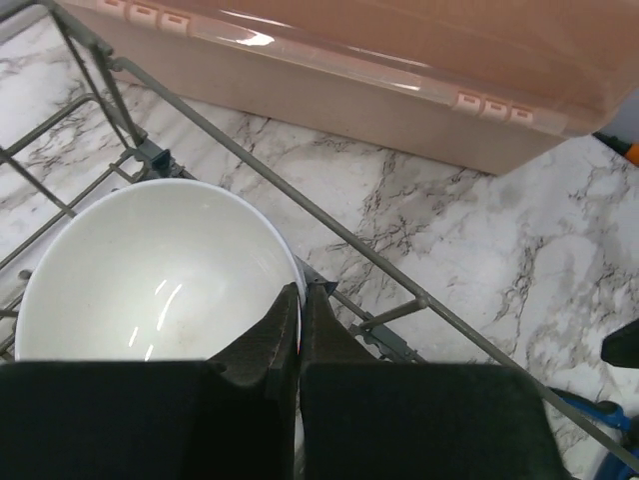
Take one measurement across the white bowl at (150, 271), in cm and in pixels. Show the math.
Physical size ~ 10.2 cm
Edges: (35, 269), (298, 269)
Size in pixels = 298 - 35 = 263 px
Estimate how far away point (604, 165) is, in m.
0.420
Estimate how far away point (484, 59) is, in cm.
25.0
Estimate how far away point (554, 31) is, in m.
0.226
